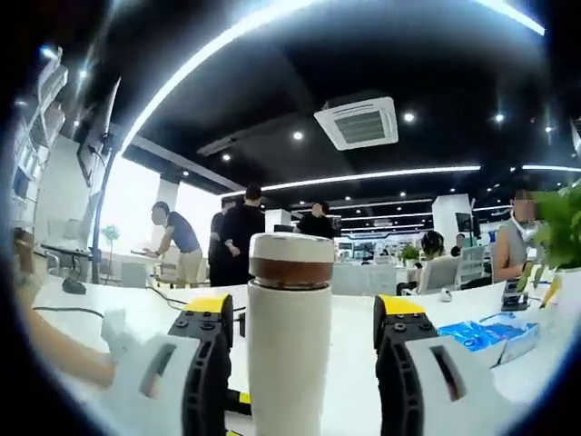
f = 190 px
closest to cam between the spot at pixel (255, 132) and the spot at pixel (430, 182)? the spot at pixel (255, 132)
closest to cam between the spot at pixel (404, 127) and the spot at pixel (265, 205)? the spot at pixel (404, 127)
closest to cam between the spot at pixel (175, 173) and the spot at pixel (183, 101)? the spot at pixel (183, 101)
Check whether the distance from the camera to the spot at pixel (288, 117) is below 20 ft. Return a boolean. true
